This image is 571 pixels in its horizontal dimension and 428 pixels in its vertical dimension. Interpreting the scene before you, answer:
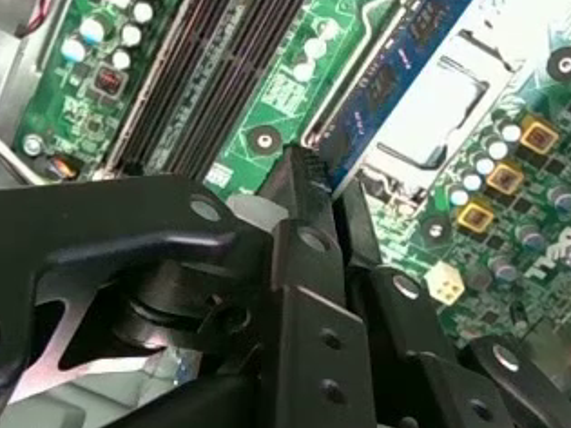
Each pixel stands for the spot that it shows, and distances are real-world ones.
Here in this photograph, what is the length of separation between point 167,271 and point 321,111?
0.497 ft

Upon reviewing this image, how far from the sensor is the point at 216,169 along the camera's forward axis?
0.270 m

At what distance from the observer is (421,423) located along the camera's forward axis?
0.319ft

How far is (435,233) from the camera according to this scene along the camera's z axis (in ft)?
0.918

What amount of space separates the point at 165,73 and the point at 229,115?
26mm

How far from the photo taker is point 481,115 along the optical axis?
0.823 ft

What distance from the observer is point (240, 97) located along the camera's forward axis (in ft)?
0.820

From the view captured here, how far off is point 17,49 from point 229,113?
0.077 metres

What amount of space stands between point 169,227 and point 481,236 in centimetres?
19.7

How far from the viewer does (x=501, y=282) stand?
0.292 meters

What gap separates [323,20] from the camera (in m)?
0.242

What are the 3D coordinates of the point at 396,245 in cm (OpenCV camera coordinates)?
(4.3, 1.3, 28.4)

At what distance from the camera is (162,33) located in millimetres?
237

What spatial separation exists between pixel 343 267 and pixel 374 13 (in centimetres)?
13.0

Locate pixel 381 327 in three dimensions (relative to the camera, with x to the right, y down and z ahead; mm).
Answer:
(15, 18, 117)

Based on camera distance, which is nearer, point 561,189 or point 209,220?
point 209,220

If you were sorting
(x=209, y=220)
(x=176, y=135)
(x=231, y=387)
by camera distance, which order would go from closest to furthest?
1. (x=231, y=387)
2. (x=209, y=220)
3. (x=176, y=135)

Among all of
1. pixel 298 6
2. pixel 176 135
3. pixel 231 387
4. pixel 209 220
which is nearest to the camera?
pixel 231 387

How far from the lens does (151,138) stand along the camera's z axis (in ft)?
0.840

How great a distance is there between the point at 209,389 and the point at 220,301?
1.15 inches

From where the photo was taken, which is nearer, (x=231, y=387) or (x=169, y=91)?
(x=231, y=387)

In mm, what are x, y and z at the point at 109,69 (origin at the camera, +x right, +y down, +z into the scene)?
(-60, -49, 243)

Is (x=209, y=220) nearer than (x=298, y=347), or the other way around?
(x=298, y=347)
